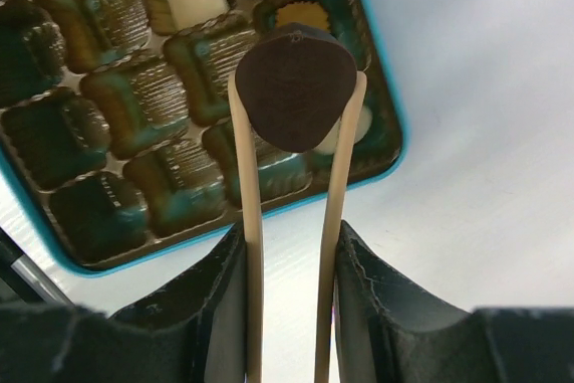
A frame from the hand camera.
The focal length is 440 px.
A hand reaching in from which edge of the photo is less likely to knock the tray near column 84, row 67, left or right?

Right

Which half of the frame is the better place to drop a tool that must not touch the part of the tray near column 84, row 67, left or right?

Right

